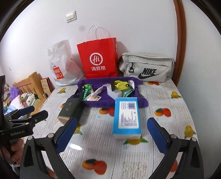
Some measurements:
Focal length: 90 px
Pixel (51, 113) and pixel (154, 29): distance? Give it in meters. about 0.848m
Identify whichever of the dark green box at (69, 108) and the blue tissue pack at (126, 117) lies farther from the camera. the dark green box
Is the yellow pouch at (121, 84) less than 0.6m away from where the picture was taken? Yes or no? yes
What is the distance between the camera and the twisted white wrap at (96, 91)? Give it in meters. about 0.442m
Estimate how far from the lens pixel (116, 96) is. Give it in meters. about 0.387m
